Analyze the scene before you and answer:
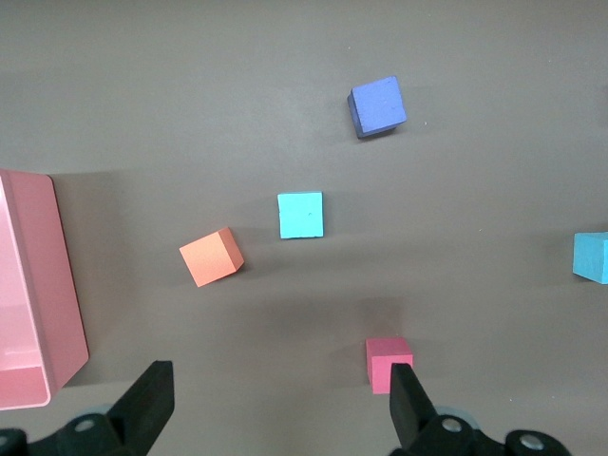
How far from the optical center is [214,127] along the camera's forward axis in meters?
0.533

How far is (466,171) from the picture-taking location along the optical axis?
0.538 meters

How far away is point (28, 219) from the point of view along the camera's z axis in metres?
0.483

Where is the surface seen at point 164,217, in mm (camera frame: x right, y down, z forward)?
(-214, -23, 553)

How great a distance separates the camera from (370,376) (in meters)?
0.541

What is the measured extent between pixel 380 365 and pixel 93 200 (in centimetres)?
48.8

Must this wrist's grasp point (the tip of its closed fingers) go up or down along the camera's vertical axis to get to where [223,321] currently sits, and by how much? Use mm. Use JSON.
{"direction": "down", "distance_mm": 78}

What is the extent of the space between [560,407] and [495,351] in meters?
0.148

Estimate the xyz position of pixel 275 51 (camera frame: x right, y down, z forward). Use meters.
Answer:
(-0.045, -0.254, 0.517)

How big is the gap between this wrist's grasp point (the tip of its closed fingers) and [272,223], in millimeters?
398

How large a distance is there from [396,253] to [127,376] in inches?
18.63

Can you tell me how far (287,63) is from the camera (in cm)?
51.9

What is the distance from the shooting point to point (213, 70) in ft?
1.711

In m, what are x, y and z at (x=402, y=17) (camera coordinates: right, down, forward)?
(0.133, -0.299, 0.508)

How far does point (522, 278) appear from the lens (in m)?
0.561

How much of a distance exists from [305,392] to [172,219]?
345mm

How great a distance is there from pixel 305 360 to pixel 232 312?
5.49 inches

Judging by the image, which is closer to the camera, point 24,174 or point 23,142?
point 24,174

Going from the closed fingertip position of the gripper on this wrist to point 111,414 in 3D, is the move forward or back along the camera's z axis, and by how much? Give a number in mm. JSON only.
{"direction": "back", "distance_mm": 48}

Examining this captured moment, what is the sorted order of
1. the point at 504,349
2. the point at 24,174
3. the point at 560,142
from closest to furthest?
the point at 24,174 → the point at 560,142 → the point at 504,349

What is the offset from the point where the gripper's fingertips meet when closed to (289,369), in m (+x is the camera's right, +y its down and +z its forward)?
(-0.018, 0.156, 0.423)

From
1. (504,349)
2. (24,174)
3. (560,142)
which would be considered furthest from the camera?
(504,349)

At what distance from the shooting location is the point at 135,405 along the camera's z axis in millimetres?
116

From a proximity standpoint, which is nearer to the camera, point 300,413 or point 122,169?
point 122,169

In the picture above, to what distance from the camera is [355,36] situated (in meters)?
0.512

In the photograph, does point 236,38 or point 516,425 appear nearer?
point 236,38

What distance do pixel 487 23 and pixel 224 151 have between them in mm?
412
